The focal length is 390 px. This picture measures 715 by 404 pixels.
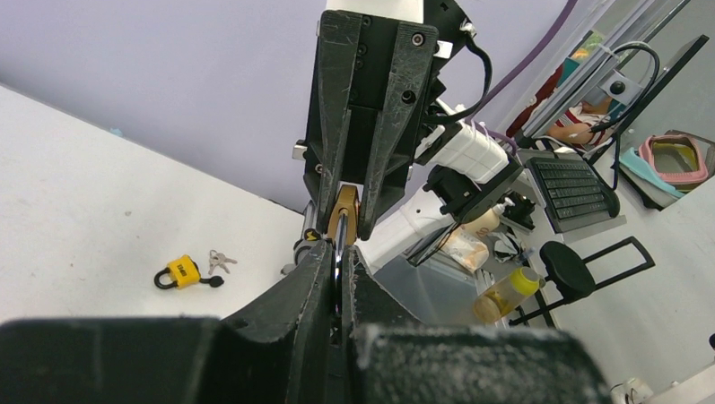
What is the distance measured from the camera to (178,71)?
0.753 m

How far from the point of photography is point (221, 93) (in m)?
0.780

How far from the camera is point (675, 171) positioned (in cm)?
224.5

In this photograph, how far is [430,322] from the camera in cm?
87.2

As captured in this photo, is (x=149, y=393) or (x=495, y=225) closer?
(x=149, y=393)

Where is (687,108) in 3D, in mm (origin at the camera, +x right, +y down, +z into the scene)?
(1980, -559, 2339)

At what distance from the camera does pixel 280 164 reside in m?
0.882

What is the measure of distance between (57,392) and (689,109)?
3.104m

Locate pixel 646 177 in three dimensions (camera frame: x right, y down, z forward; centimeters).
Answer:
(169.5, -14.2, 228.2)

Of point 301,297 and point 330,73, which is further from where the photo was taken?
point 330,73

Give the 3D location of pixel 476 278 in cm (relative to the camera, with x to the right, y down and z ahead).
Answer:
(33.1, 21.1, 107.9)

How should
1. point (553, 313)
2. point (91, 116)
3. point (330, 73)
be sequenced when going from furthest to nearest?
point (553, 313) > point (91, 116) > point (330, 73)

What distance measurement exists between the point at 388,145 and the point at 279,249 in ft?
2.079

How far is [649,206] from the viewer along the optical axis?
2276 millimetres

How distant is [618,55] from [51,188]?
38.14 inches

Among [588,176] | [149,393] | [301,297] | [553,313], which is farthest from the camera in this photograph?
[553,313]

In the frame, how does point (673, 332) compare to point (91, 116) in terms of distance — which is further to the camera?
point (673, 332)

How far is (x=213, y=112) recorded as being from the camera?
805 mm

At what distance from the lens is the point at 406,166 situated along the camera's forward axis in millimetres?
242

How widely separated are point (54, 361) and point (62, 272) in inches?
26.18

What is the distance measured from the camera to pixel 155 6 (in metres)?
0.683

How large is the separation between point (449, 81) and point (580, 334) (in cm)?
220.1

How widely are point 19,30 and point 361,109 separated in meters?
0.837
